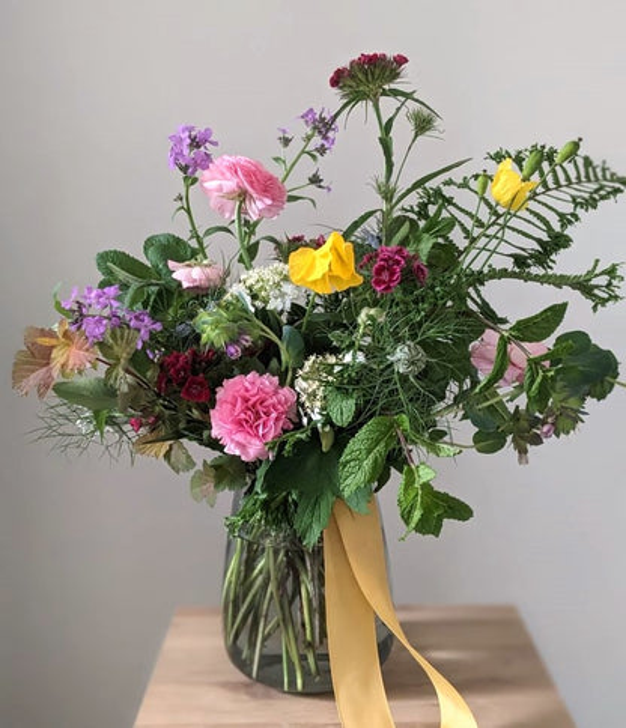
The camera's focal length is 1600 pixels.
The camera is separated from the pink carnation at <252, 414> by 1.38 m.
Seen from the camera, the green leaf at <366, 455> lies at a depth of 1.34 m.
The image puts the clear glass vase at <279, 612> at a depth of 1.53 m.
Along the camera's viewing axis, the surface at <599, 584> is 1.96 m out.
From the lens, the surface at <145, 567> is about 1.95 m away.
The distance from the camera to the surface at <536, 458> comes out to 1.92 m.
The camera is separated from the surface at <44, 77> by 1.82 m.
